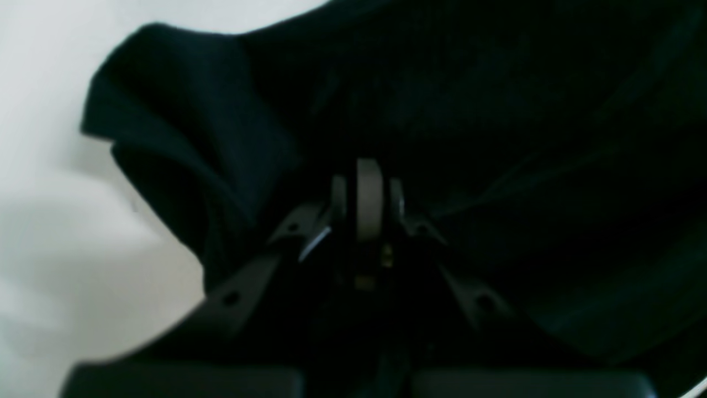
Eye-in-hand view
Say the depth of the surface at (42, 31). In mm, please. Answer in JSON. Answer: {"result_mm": 106}
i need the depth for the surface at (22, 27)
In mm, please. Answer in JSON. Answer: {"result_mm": 106}
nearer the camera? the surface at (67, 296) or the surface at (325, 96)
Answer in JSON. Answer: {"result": "surface at (325, 96)"}
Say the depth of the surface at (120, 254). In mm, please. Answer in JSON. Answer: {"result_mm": 132}
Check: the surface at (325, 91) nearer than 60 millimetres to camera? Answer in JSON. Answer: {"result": false}
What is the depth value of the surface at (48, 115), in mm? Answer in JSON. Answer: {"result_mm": 116}
